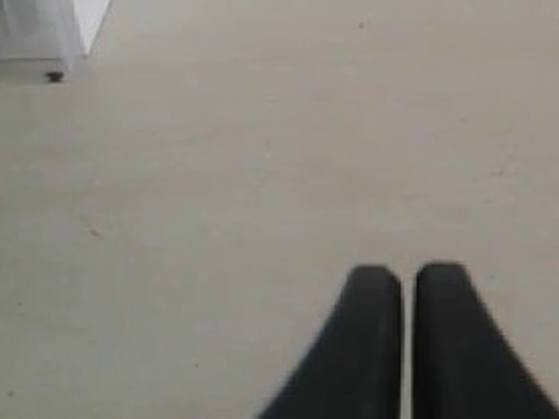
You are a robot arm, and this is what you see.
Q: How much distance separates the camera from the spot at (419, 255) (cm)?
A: approximately 37.0 cm
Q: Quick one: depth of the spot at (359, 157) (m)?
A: approximately 0.414 m
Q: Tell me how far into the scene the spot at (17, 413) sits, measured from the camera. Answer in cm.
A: approximately 34.4 cm
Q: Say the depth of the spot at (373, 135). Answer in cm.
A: approximately 42.4 cm
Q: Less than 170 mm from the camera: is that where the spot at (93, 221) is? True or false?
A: false
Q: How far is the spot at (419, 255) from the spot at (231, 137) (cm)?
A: approximately 10.9 cm
